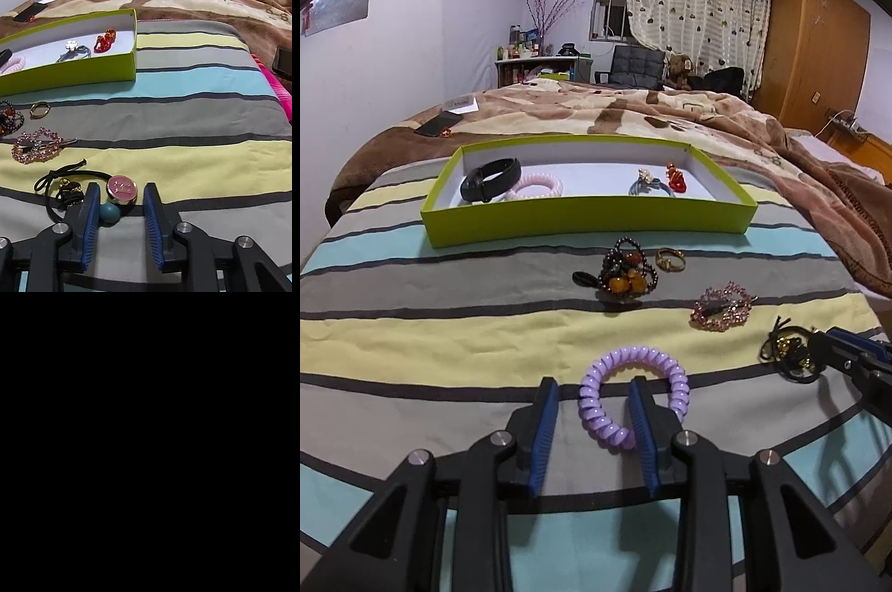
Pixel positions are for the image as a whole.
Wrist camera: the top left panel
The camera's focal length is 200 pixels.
How wide is the pink-and-gold round charm @ column 122, row 188, for grasping purposes? 0.8 in
